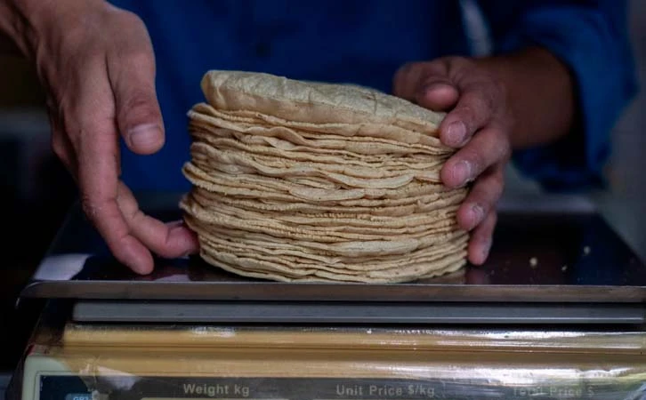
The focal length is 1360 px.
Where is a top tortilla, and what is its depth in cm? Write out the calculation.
Pixel: (313, 100)
Opposite edges: (201, 84), (441, 118)
Apparent size = sqrt((441 - 201)^2 + (118 - 84)^2) = 242 px
Actual size: about 12.8 cm
Depth = focal length * actual size / apparent size = 1360 * 12.8 / 242 = 71.9 cm
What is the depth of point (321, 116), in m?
0.71
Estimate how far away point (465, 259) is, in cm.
76.6
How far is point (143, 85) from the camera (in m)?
0.73
